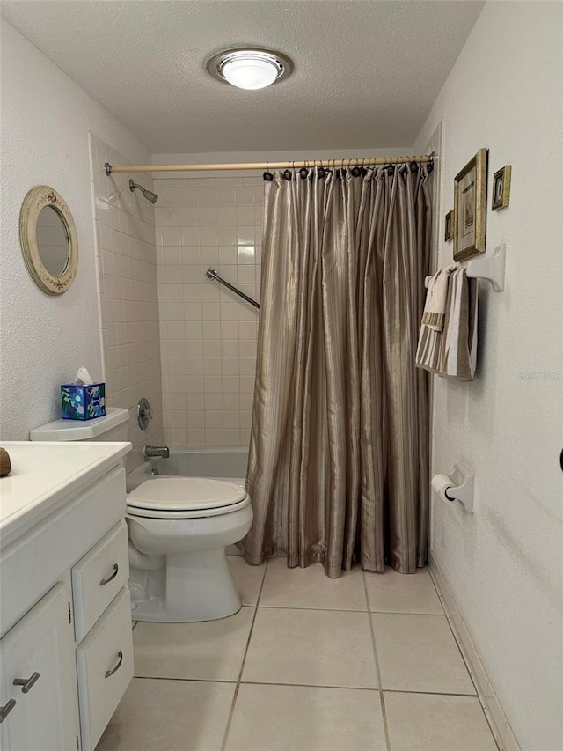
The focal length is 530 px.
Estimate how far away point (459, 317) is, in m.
1.523
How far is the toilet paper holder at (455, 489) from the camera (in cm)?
166.2
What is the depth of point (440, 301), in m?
1.642
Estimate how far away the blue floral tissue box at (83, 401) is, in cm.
184.1
